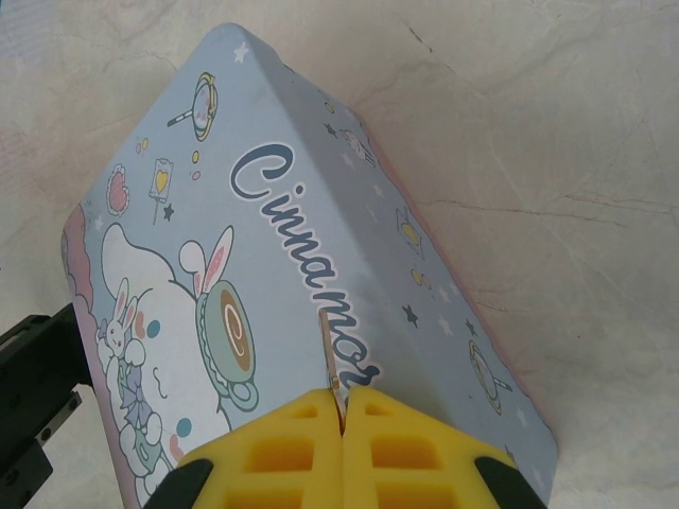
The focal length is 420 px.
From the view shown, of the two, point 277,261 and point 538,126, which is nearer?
point 277,261

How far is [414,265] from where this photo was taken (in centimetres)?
13.1

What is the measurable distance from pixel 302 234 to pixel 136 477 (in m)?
0.110

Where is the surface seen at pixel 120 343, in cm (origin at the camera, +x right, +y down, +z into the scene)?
(-8.1, 3.3, 15.7)

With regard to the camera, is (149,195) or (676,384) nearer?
(676,384)

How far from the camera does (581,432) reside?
13.6cm

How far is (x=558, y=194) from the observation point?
145 millimetres

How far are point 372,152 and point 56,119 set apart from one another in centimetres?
32.7

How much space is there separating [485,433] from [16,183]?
1.523 feet

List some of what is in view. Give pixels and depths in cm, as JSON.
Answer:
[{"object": "key", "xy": [332, 355], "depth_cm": 9.8}]

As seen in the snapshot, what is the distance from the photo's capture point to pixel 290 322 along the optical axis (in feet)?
0.361

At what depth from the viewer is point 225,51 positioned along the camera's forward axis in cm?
13.4

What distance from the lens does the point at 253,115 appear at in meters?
0.124

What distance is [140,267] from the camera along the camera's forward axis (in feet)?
0.497

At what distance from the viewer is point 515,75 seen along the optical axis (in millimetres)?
155

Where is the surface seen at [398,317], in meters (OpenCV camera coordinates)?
(0.015, 0.015, 0.099)

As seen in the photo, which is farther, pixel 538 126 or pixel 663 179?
pixel 538 126

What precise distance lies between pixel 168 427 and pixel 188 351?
28 mm
